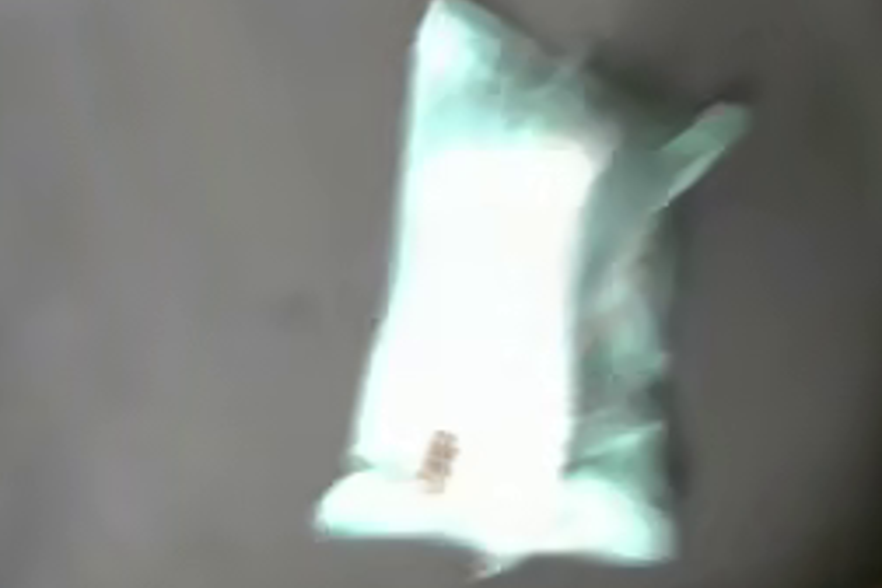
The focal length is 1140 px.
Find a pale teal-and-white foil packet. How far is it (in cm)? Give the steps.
Pixel: (519, 292)
Opposite edges: (486, 576), (593, 54)
Span in pixels = sqrt((593 - 486)^2 + (576 - 54)^2) = 533 px
Actual span: about 13.9 cm
Depth = focal length * actual span / span in pixels = 1140 * 13.9 / 533 = 29.7 cm
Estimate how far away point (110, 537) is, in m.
0.287
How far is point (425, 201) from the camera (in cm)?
29.4
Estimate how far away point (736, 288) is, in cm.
30.6
